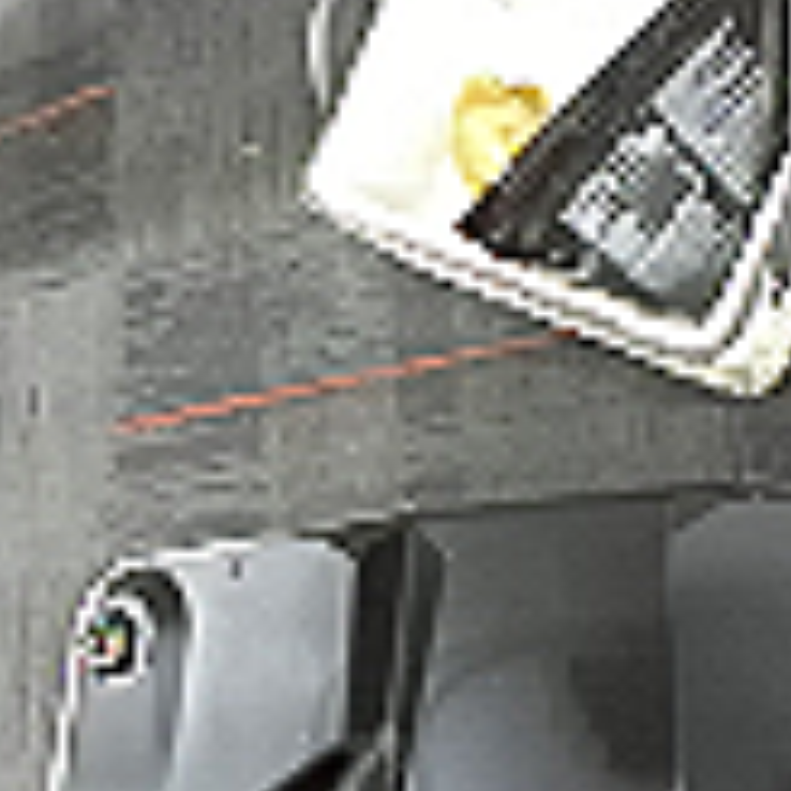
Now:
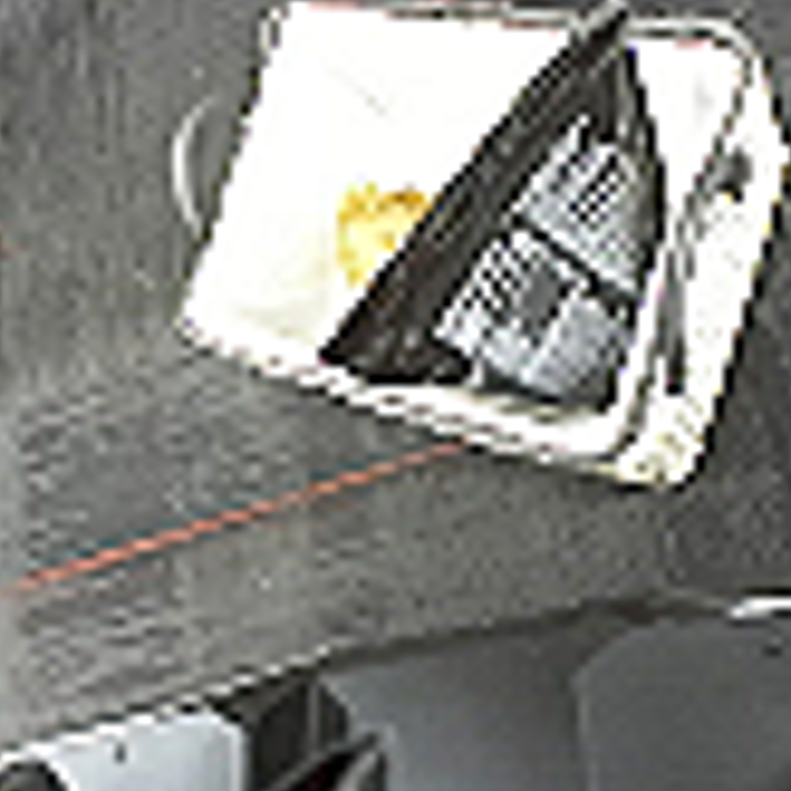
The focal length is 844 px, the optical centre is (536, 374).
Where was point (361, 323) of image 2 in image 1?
[497, 197]
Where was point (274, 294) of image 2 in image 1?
[388, 172]
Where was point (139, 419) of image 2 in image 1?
[239, 286]
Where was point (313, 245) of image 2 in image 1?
[428, 131]
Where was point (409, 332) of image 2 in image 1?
[537, 213]
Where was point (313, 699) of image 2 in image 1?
[410, 542]
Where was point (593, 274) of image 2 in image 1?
[712, 179]
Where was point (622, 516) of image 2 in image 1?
[700, 421]
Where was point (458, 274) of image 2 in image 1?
[591, 161]
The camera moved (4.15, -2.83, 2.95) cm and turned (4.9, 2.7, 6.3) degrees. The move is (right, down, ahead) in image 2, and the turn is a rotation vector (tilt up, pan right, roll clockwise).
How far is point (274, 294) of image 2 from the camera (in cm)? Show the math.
Match in image 1: (388, 172)
Lens distortion: small
With the camera's turn undone = (388, 172) rotated by (-4.9, -2.7, -6.3) degrees = (332, 265)
Disparity in x = 332 - 274 = 58 px
Pixels from centre = 332 - 536 = -204 px
Depth = (focal length * move right - pixels from centre * move ahead) / disparity = (844 * 4.15 - (-204) * 2.95) / 58 = (3502.6 - (-601.8)) / 58 = 4104.4 / 58 = 70.8 cm
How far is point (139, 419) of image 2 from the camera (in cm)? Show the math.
Match in image 1: (239, 286)
Lens distortion: small
With the camera's turn undone = (239, 286) rotated by (-4.9, -2.7, -6.3) degrees = (191, 393)
Disparity in x = 191 - 139 = 52 px
Pixels from centre = 191 - 536 = -345 px
Depth = (focal length * move right - pixels from centre * move ahead) / disparity = (844 * 4.15 - (-345) * 2.95) / 52 = (3502.6 - (-1017.75)) / 52 = 4520.35 / 52 = 86.9 cm
